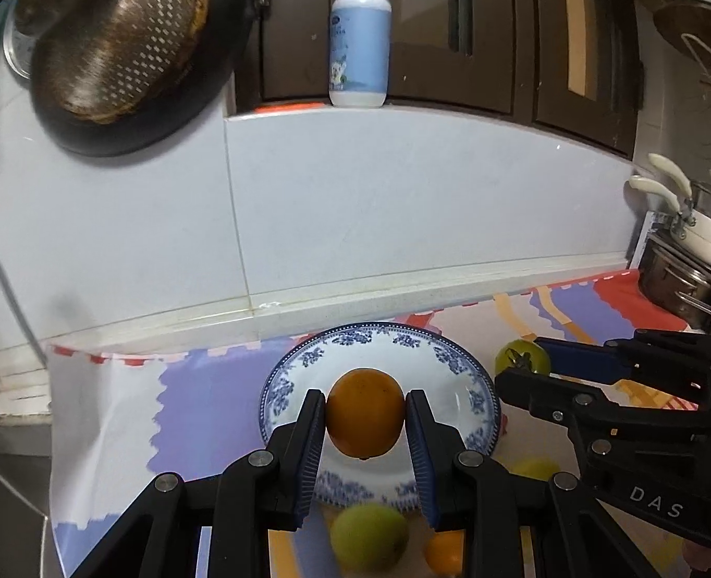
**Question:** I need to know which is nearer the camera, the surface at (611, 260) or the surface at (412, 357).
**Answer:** The surface at (412, 357)

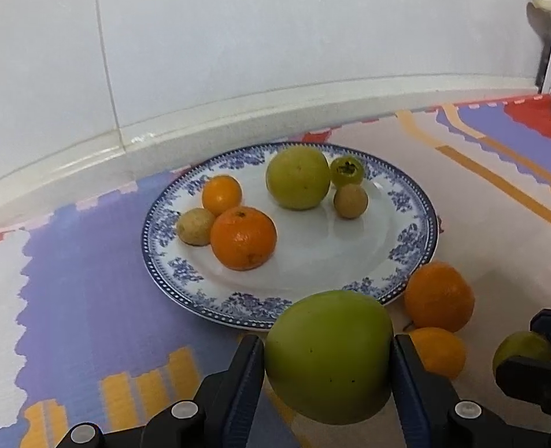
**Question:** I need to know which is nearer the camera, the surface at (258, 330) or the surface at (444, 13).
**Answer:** The surface at (258, 330)

